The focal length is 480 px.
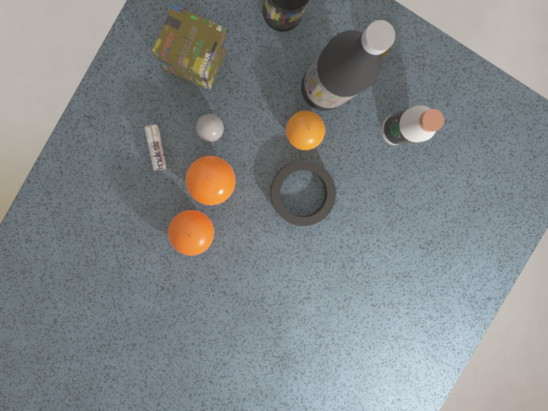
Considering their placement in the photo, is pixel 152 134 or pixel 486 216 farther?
pixel 486 216

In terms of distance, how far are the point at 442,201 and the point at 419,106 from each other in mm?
199

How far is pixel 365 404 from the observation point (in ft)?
2.693

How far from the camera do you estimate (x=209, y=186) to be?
2.304 feet

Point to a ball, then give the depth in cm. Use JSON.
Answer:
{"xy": [209, 127], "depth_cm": 72.2}

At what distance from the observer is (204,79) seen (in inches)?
26.68

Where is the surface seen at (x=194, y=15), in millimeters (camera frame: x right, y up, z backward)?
(-104, 250, -626)

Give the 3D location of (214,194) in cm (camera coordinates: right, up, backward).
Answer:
(-8.8, 1.6, -70.9)

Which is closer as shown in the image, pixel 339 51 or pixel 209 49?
pixel 339 51

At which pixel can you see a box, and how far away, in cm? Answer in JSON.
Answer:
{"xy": [191, 46], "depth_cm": 62.9}

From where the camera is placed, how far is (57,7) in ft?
4.281

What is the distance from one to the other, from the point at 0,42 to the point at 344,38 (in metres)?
1.139

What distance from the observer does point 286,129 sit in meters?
0.743

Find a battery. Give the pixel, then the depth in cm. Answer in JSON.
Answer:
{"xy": [155, 147], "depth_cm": 73.9}

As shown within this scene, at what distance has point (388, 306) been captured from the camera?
81.1 centimetres

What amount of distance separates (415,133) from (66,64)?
41.22 inches

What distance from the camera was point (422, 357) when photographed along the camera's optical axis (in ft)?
2.702

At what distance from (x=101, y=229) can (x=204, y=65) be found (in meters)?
0.318

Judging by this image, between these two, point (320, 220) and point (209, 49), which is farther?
point (320, 220)

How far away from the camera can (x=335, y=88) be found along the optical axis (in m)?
0.597
